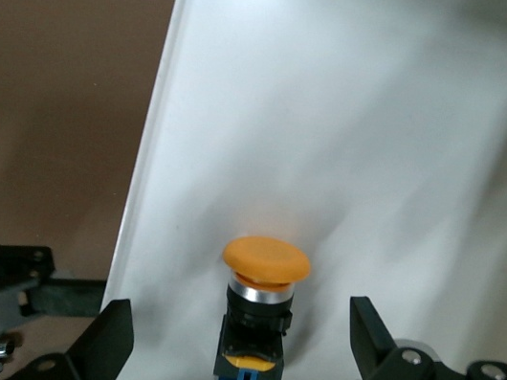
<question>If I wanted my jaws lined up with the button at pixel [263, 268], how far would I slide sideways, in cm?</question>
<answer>Right by 1.0 cm.</answer>
